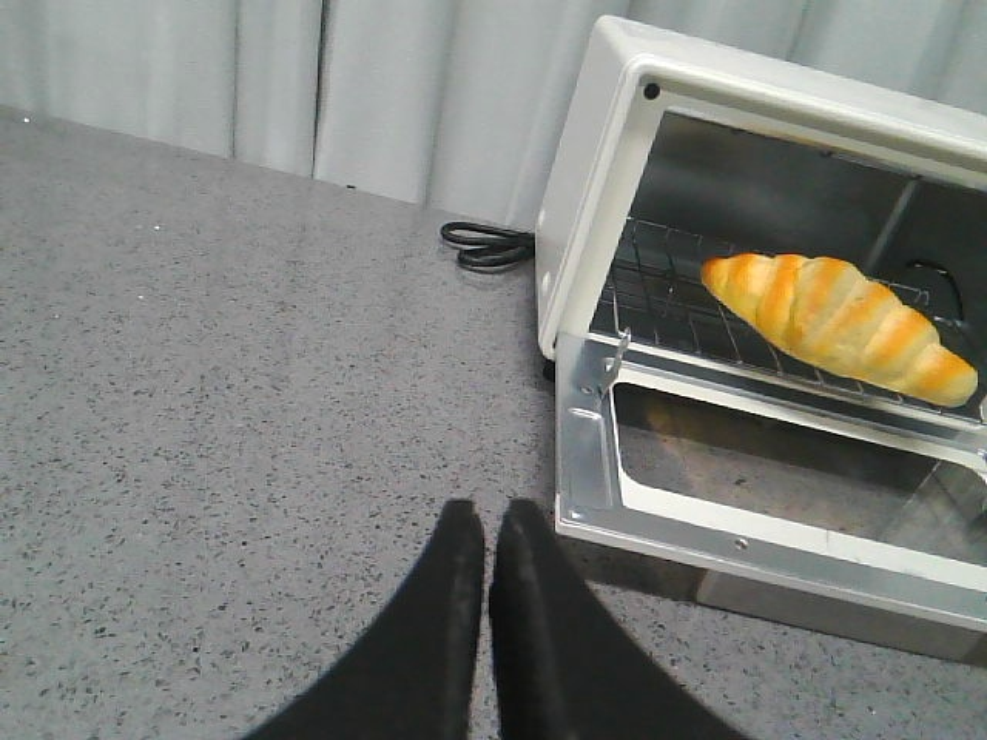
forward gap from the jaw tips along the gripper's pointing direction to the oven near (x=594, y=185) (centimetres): 31.5
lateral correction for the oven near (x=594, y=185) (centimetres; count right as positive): 5.9
